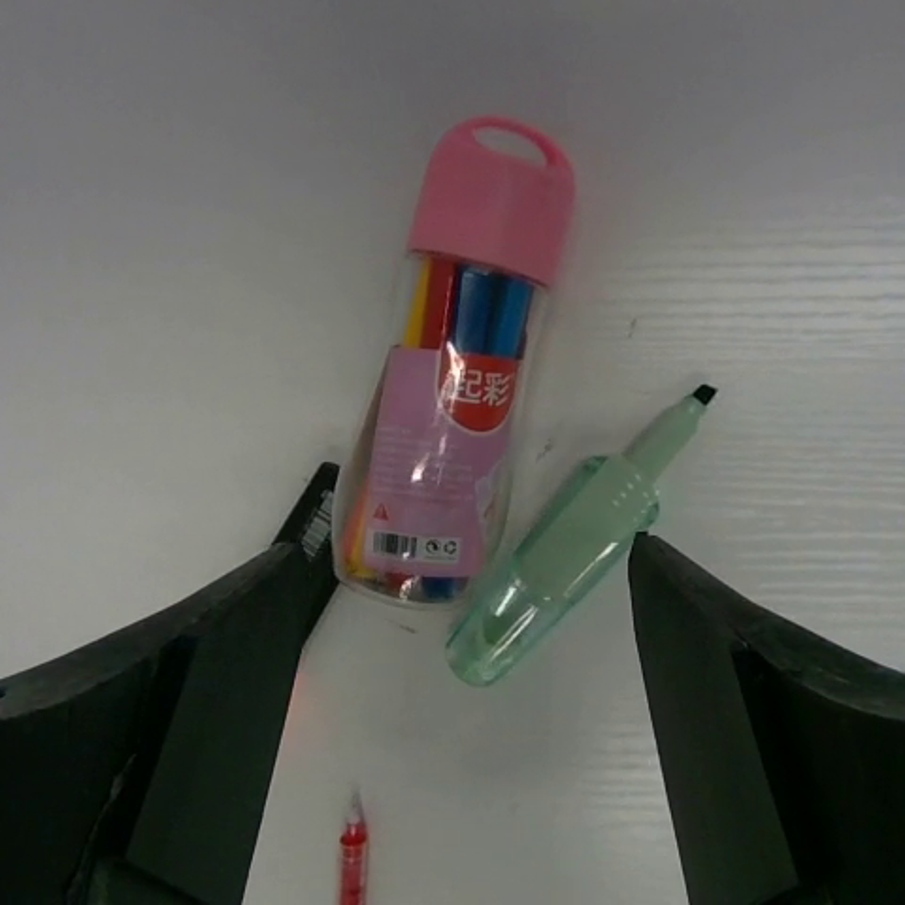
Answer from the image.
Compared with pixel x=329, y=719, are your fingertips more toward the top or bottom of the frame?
Top.
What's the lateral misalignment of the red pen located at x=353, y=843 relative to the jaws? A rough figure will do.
4 centimetres left.
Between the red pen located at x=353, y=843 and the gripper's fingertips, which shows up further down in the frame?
The red pen located at x=353, y=843.
